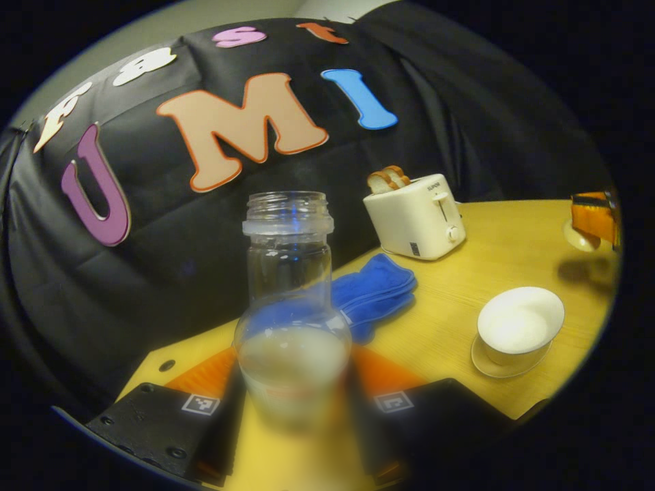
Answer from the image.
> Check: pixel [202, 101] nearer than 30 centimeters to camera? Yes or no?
no
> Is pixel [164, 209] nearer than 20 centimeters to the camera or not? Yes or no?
no
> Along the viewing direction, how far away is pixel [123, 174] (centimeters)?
32
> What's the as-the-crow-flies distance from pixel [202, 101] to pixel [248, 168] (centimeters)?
26
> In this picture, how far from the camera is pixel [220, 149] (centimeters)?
40
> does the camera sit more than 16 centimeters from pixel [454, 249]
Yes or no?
yes
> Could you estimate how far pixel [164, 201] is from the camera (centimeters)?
38
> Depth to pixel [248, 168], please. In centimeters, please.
43
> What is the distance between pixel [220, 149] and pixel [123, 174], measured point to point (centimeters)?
26
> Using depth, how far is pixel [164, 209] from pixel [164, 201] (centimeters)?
2
